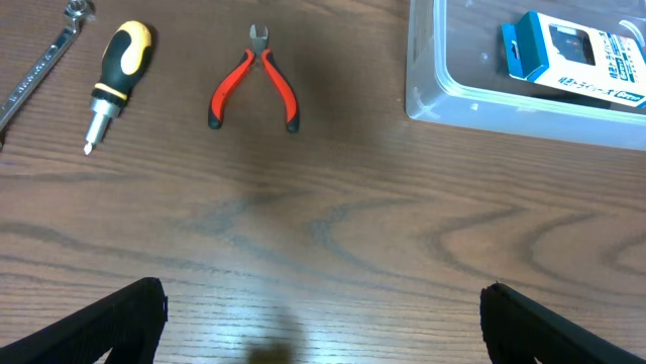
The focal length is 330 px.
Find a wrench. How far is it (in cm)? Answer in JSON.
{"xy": [16, 97], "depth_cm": 27.4}
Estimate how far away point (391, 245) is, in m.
0.306
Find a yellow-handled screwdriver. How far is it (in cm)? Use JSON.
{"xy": [128, 51], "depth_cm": 27.1}
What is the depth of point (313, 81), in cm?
31.8
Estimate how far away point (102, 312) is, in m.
0.070
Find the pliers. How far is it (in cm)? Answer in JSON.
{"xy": [258, 51], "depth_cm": 31.4}
